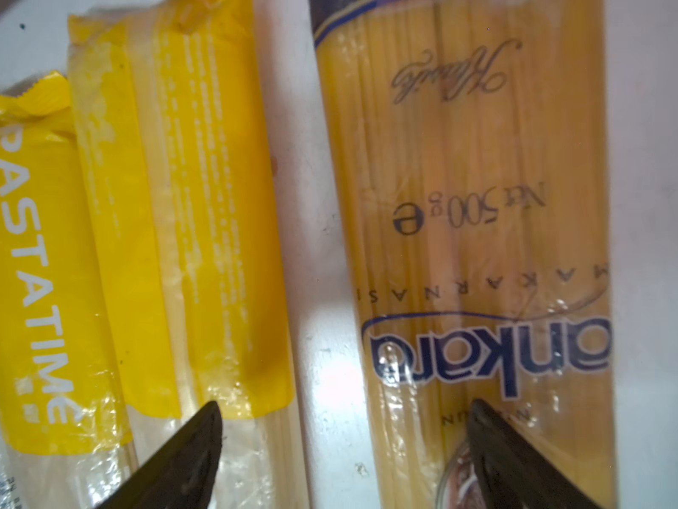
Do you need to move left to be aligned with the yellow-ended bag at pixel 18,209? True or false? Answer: true
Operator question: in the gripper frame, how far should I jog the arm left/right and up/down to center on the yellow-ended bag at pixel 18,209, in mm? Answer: left by 137 mm, then up by 49 mm
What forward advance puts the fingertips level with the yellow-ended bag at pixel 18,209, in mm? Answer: about 57 mm
